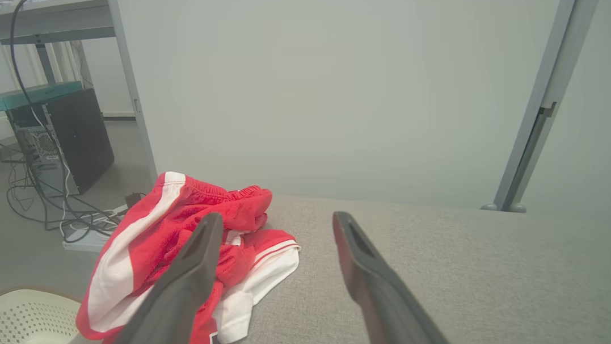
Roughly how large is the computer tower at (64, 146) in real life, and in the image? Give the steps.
Actual size ≈ 44.3 cm
Endpoints: (50, 99), (78, 194)
Size in the image = √((78 - 50)² + (194 - 99)²) = 99 px
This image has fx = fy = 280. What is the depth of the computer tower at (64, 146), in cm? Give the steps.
Depth = focal length · actual size / size in the image = 280 · 44.3 / 99 = 125.3 cm
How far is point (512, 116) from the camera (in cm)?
62.7
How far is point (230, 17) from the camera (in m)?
0.633
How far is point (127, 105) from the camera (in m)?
2.727
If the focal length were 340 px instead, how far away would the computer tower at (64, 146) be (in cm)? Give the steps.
Depth = focal length · actual size / size in the image = 340 · 44.3 / 99 = 152.1 cm
